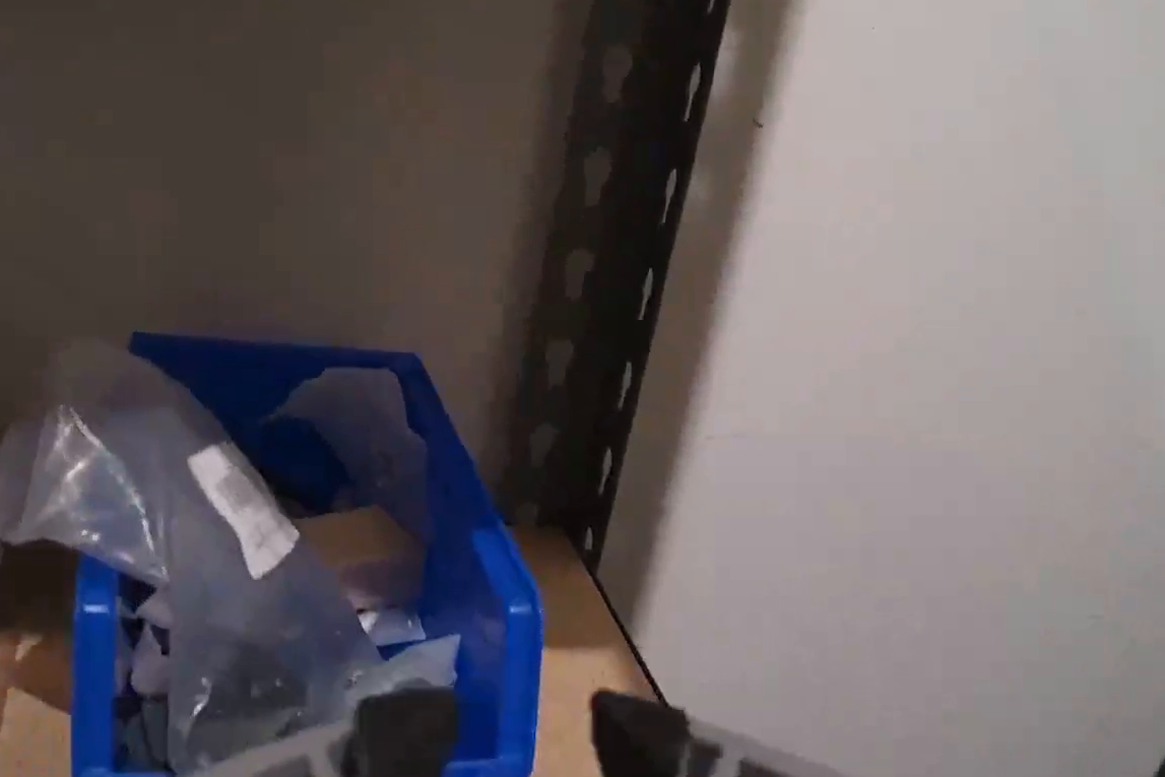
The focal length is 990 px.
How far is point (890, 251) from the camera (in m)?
0.442
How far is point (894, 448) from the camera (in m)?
0.490
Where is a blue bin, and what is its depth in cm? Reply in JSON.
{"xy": [476, 593], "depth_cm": 25.6}
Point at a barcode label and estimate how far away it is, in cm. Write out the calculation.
Position in the image: (233, 488)
Opposite edges: (212, 445), (279, 562)
Apparent size = √((279 - 212)² + (562 - 445)²) = 135 px
True size ≈ 3.1 cm
Depth = focal length · true size / apparent size = 990 · 3.1 / 135 = 22.7 cm
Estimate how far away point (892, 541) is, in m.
0.517
